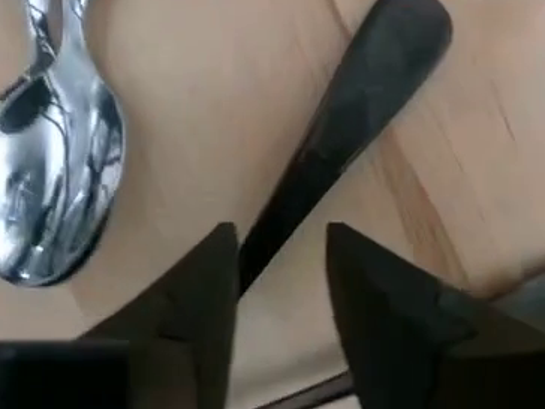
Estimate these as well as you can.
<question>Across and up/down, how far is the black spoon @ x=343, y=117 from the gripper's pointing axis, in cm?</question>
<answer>The gripper should go 1cm to the right and 3cm up.</answer>
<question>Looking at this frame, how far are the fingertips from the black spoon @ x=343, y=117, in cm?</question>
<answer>3cm from the fingertips.</answer>
